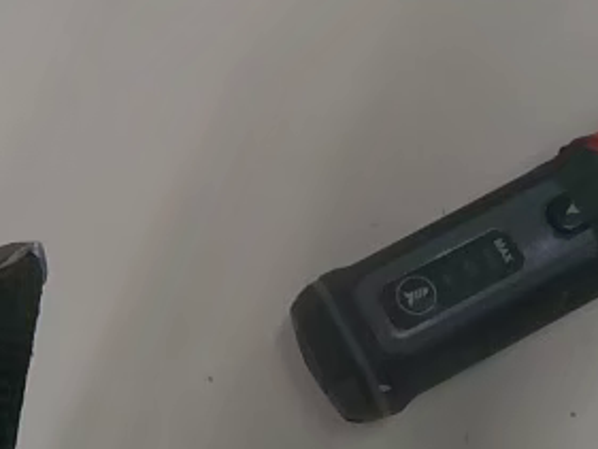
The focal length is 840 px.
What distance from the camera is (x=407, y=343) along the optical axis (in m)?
0.178

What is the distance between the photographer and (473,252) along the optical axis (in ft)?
0.599

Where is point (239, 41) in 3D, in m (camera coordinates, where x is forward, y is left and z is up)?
(0.237, 0.017, 0.052)

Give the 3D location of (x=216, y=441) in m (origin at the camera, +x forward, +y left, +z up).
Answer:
(0.197, 0.019, -0.051)

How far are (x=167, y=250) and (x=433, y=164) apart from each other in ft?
0.235

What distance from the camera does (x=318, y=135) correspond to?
22.3cm

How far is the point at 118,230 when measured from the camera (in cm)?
22.1

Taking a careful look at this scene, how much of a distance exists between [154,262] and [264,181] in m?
0.036

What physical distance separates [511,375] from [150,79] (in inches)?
4.94

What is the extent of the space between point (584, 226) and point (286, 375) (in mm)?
76

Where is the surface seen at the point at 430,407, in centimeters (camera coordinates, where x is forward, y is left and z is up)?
(19.3, -3.0, -4.2)

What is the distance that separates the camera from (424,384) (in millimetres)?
182

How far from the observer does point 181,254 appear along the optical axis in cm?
21.6

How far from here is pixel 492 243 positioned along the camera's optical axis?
183 millimetres

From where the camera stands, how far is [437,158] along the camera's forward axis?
8.50 inches

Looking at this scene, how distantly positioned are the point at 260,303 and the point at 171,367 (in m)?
0.027

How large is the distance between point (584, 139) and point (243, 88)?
0.091 m

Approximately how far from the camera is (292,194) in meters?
0.218
